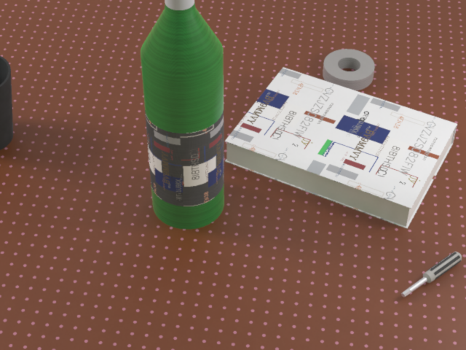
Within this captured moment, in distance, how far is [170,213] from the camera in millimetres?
1141

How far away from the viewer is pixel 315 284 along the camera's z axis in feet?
3.591

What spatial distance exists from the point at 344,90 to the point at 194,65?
349 millimetres

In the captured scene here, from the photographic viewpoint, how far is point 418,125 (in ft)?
4.052

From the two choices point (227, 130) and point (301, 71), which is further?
point (301, 71)

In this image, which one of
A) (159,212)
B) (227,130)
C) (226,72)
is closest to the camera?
(159,212)

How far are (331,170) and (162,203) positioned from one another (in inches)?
8.30

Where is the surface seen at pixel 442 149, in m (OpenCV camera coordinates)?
(0.262, -0.032, 1.203)

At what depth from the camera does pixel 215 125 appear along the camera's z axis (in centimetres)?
106.0

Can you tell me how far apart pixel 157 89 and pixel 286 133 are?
0.852 feet

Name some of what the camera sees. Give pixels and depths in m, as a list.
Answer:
- book [342,145]: 1.207 m
- screwdriver [435,271]: 1.092 m

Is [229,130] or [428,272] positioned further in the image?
[229,130]

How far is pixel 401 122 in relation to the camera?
1.238 metres

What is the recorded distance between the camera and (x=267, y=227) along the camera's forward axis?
3.797 feet

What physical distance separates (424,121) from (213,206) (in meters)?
0.305

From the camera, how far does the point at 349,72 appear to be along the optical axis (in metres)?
1.338

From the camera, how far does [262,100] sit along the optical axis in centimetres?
126.8

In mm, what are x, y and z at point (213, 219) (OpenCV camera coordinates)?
(-23, 53, 1161)
